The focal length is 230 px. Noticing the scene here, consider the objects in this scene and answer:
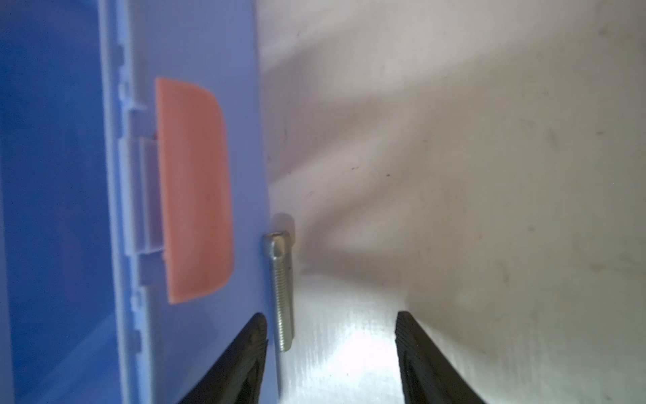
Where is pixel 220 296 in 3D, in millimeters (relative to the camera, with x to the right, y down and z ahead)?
(-46, 40, 95)

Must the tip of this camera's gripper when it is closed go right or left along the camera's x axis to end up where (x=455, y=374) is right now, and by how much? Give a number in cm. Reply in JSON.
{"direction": "right", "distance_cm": 3.6}

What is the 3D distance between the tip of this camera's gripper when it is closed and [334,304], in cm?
2.4

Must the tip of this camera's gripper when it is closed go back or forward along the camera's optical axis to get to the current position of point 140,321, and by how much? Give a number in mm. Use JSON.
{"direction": "back", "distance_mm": 26}

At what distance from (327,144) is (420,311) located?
86 millimetres

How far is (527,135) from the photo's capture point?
8.6 cm

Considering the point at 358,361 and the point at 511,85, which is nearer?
the point at 511,85

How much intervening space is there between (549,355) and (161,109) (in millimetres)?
148

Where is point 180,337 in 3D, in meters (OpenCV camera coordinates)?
(-0.051, 0.045, 0.077)

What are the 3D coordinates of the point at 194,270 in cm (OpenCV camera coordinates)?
(-3.4, 1.7, 5.6)

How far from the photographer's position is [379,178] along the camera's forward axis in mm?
107

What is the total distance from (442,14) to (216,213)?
0.372 feet

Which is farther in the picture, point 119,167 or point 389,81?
point 389,81

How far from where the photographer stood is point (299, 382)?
0.419ft

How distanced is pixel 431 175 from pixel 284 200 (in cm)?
7.7

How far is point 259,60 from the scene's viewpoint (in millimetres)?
131

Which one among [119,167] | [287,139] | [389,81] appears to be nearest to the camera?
[119,167]

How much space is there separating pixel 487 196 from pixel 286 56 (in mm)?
118

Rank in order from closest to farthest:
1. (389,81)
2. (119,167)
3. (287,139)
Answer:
(119,167) → (389,81) → (287,139)

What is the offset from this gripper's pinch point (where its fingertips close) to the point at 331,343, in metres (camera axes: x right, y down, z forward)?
(0.002, 0.022, 0.025)

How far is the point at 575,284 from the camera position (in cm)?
8.2

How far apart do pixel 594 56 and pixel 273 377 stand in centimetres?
19.6

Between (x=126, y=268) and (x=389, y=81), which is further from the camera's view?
(x=389, y=81)

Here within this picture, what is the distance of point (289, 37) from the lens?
123 mm

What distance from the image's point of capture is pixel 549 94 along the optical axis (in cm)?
8.3

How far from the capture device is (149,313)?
0.069 metres

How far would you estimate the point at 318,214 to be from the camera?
12.1cm
